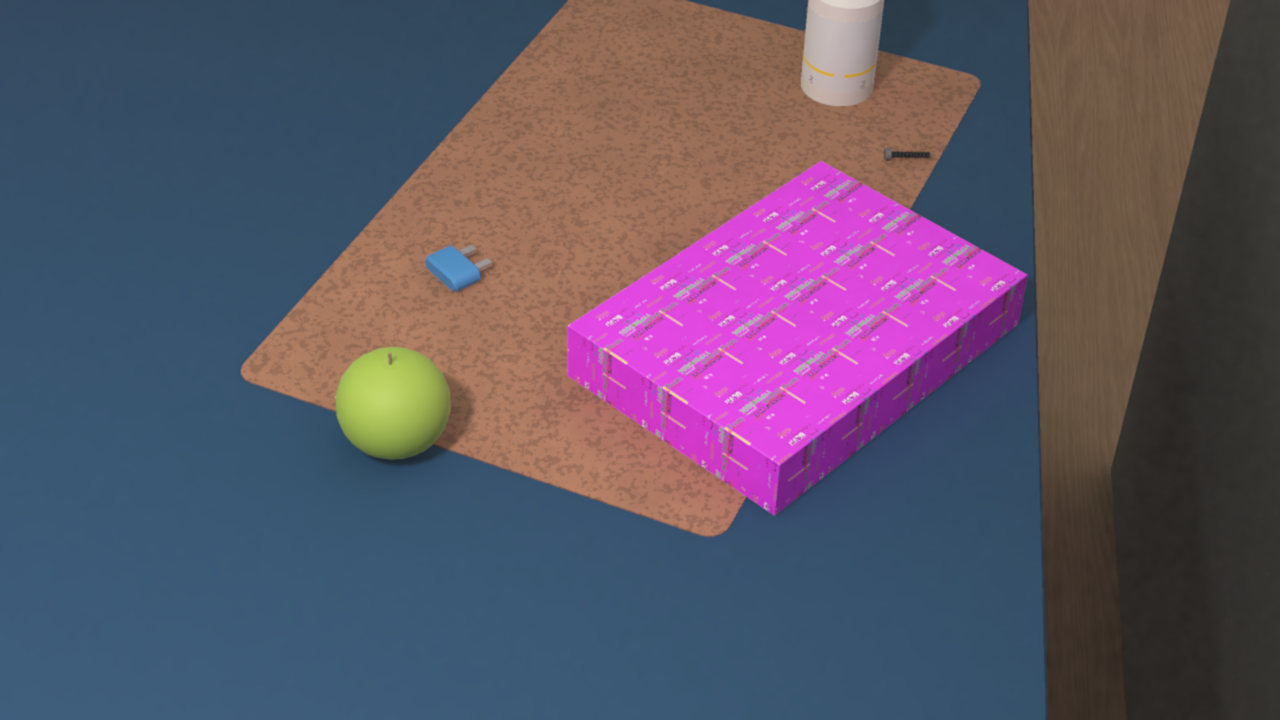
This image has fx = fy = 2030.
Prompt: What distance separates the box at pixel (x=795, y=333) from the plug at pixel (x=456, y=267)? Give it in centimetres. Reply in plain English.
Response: Around 29 centimeters.

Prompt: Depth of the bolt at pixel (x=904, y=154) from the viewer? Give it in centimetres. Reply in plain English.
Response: Around 179 centimeters.

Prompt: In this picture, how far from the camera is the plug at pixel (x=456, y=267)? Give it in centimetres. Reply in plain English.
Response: Roughly 165 centimeters from the viewpoint.

